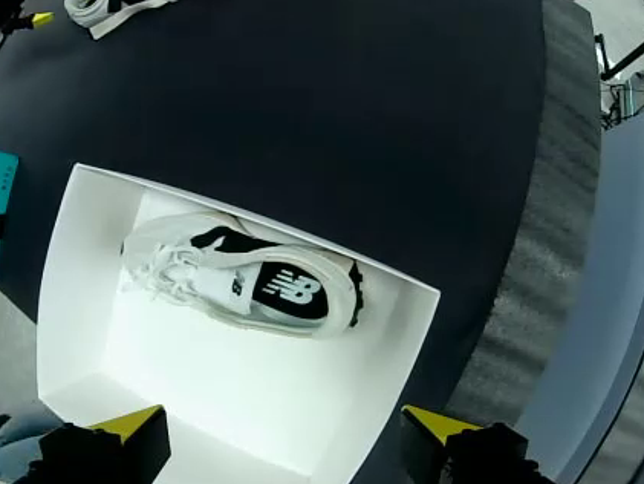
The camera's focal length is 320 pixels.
1. Which is at a greater distance from the camera, point (43,202) or point (370,213)?
Point (43,202).
2. How far from the camera would you say point (55,183) is?
43.2cm.
3. How far back from the lens is point (43,179)?
43.8cm.
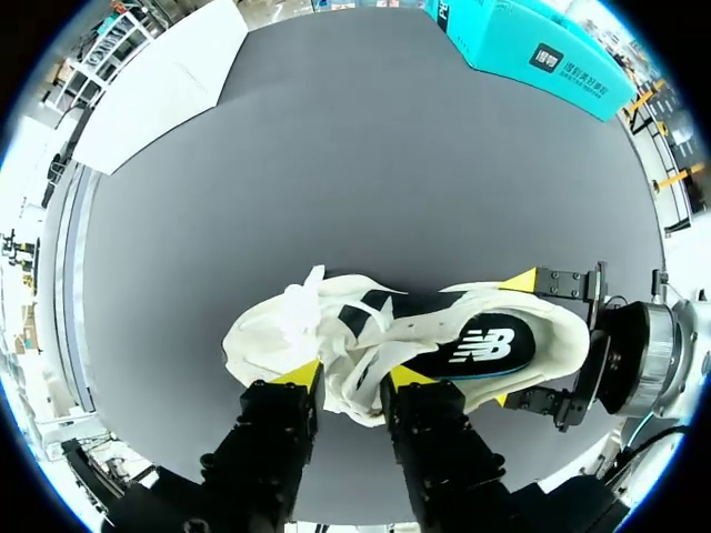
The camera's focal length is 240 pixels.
4. Which is at a greater distance from the camera, point (521,299) or point (544,204)?
Point (544,204).
5. How far from the camera would you say point (524,429) is?
19.2cm.
6. How far back from the lens is point (180,310)?
23.8cm.
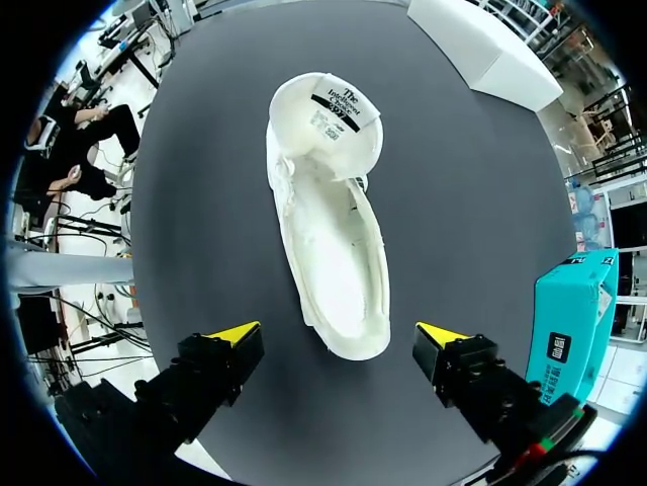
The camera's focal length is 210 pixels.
7. Which is at a greater distance from the camera, point (258,204) or point (460,370)?
Point (258,204).
8. How far from the camera would you say point (434,201) is?
26.2cm.
9. How far back from the lens is point (260,172)?
24.8cm.
